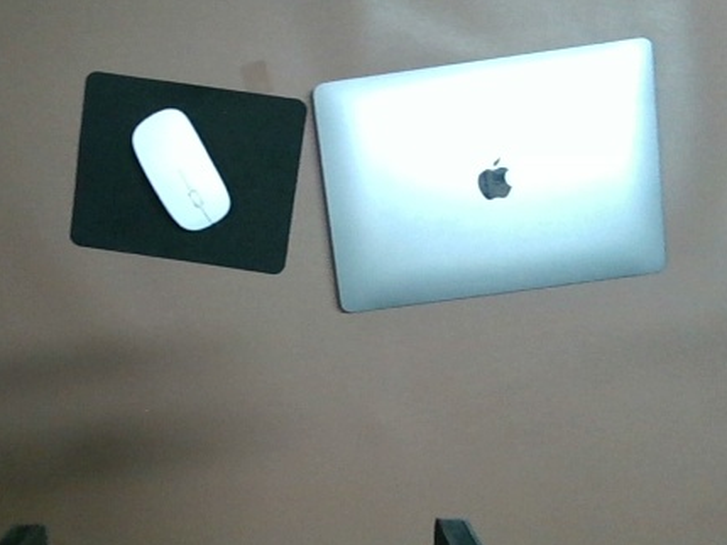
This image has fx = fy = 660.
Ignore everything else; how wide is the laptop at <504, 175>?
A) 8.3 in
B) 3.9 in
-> A
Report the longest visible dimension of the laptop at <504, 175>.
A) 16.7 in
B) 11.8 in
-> B
